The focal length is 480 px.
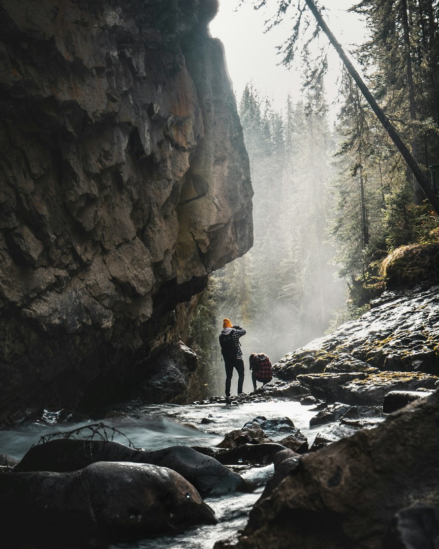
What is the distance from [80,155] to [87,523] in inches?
294

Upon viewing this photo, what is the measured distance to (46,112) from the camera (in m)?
8.36

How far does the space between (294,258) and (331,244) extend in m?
22.9

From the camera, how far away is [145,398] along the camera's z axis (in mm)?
15838

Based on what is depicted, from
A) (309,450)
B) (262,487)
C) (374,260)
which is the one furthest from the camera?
(374,260)

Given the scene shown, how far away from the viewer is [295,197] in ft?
199

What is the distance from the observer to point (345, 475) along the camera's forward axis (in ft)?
7.51

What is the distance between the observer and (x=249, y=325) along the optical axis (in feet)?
172

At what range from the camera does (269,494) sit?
106 inches

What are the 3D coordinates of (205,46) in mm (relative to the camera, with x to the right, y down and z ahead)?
(-455, -7386, 15702)

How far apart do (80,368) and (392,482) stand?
32.7 feet

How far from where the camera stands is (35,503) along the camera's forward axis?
401 centimetres

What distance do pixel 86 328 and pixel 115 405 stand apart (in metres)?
4.72

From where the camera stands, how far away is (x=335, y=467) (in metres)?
2.34

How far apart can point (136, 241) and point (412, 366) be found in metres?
7.32

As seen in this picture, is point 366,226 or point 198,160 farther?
point 366,226

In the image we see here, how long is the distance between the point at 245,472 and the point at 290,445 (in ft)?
3.25

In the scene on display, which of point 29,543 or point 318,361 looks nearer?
point 29,543

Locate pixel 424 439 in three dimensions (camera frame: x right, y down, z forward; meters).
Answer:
(0.99, 0.80, 2.28)

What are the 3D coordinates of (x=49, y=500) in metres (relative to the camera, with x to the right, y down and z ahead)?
(-1.43, 1.91, 3.98)

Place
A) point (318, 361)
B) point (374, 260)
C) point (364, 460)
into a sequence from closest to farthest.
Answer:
point (364, 460) < point (318, 361) < point (374, 260)

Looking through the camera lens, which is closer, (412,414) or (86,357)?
(412,414)

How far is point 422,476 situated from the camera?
7.21 feet
